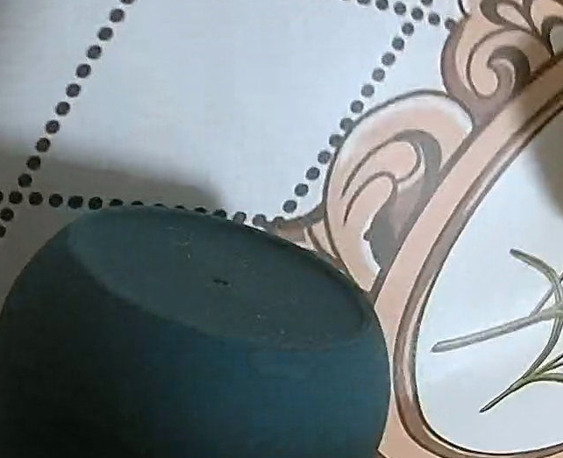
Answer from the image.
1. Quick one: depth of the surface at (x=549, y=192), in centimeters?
14.6 cm
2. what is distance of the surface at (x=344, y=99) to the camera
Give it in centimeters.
12.6 cm
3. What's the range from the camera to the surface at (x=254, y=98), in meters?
0.121 m
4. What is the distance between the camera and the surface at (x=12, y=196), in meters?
0.114 m
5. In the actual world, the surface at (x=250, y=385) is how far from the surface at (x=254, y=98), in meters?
0.074 m
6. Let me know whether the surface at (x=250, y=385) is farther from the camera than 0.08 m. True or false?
False
